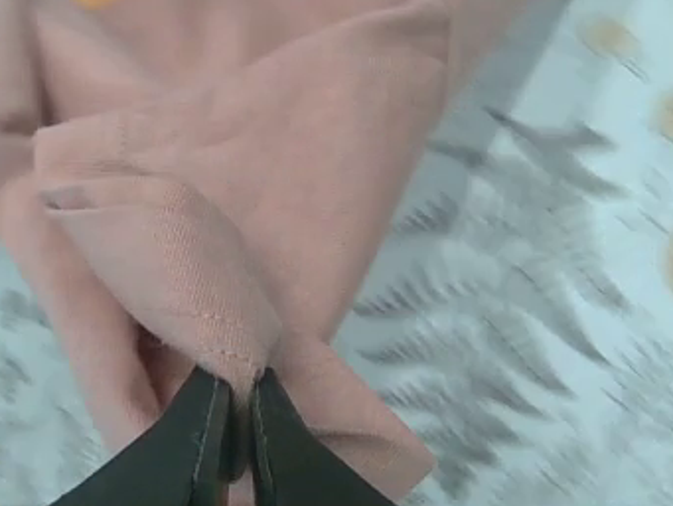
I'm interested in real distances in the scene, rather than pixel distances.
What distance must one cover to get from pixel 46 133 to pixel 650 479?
253 mm

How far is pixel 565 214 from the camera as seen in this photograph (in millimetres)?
313

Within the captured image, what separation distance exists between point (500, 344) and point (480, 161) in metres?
0.073

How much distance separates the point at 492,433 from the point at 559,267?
0.071 m

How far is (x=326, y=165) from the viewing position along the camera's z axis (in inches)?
8.20

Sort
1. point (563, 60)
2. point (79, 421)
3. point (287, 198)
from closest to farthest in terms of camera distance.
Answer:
point (287, 198)
point (563, 60)
point (79, 421)

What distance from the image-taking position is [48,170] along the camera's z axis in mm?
198

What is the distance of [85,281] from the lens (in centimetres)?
20.2

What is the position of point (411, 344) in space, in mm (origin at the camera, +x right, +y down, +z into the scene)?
(30, 38, 320)

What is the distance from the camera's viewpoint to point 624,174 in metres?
0.311

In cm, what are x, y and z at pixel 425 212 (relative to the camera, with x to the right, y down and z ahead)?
(3.5, -1.6, 32.0)

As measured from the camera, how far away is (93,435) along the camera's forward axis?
33.7 centimetres

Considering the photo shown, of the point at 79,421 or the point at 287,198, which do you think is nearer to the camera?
the point at 287,198

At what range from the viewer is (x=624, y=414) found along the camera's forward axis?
309mm

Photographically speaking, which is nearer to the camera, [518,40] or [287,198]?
[287,198]

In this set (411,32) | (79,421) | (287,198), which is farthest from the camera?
(79,421)

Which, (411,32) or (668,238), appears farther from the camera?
(668,238)

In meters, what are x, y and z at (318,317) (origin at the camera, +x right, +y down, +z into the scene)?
(-0.005, 0.016, 0.198)

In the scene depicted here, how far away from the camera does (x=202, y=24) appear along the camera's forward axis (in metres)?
0.288

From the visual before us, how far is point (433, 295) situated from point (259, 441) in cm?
22.3

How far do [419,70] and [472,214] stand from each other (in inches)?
4.12

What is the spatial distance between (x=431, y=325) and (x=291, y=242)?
132 mm

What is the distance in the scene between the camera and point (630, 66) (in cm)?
31.1
